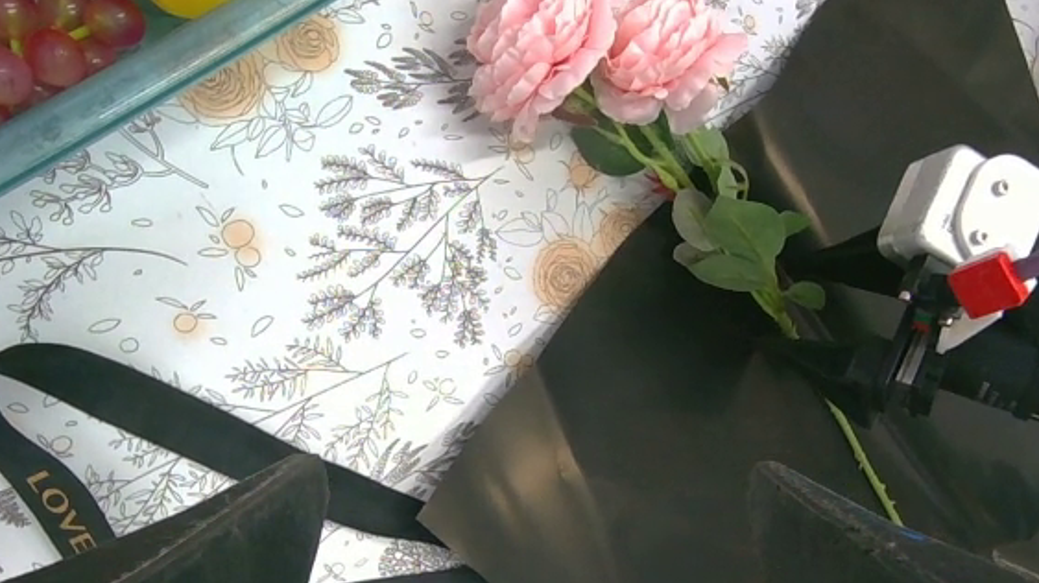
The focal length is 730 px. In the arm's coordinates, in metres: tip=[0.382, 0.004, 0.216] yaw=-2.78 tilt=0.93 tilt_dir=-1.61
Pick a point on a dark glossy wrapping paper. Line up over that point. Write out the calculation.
Dark glossy wrapping paper: pixel (595, 499)
Going straight down, the gripper lands at: (334, 409)
Gap right in the image ≈ 0.130 m
Gap up in the image ≈ -0.049 m
Image right, in the arm's axes = (cos(yaw), sin(yaw)) = (cos(-2.78), sin(-2.78)) = (-0.935, -0.354)
Image up, in the arm's axes = (-sin(yaw), cos(yaw)) = (0.354, -0.935)
Move = gap right × image right + gap up × image up = 0.130 × (-0.935, -0.354) + (-0.049) × (0.354, -0.935) = (-0.139, 0.000) m
Target = tip + move = (0.382, 0.004) + (-0.139, 0.000) = (0.243, 0.004) m
Distance to move = √((-0.139)² + 0.000²) = 0.139 m
Lined up to begin with (within 0.02 m)? 0.139 ≥ 0.02, so no
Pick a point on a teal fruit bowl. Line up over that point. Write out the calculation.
Teal fruit bowl: pixel (179, 52)
Going straight down, the gripper lands at: (334, 409)
Gap right in the image ≈ -0.062 m
Gap up in the image ≈ 0.113 m
Image right, in the arm's axes = (cos(yaw), sin(yaw)) = (cos(-2.78), sin(-2.78)) = (-0.935, -0.354)
Image up, in the arm's axes = (-sin(yaw), cos(yaw)) = (0.354, -0.935)
Move = gap right × image right + gap up × image up = -0.062 × (-0.935, -0.354) + 0.113 × (0.354, -0.935) = (0.098, -0.084) m
Target = tip + move = (0.382, 0.004) + (0.098, -0.084) = (0.480, -0.080) m
Distance to move = √(0.098² + (-0.084)²) = 0.129 m
Lined up to begin with (within 0.02 m)? 0.129 ≥ 0.02, so no
